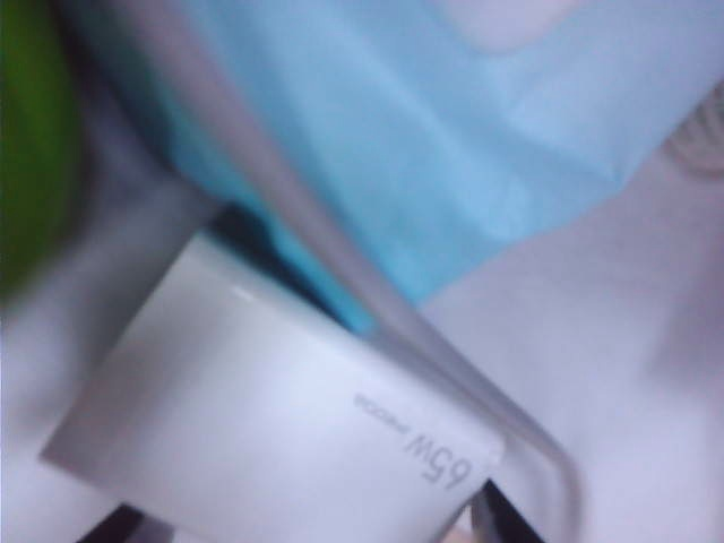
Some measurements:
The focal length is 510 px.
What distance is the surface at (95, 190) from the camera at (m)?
0.106 m, roughly.

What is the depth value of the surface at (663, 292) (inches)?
Looks like 5.6 in.

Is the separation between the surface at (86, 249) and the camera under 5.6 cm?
no

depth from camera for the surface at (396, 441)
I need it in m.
It's roughly 0.095 m from the lens.

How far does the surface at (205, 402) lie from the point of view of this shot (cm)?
I'd estimate 9.1 cm.

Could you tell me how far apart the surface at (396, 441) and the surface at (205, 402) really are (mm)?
35 mm

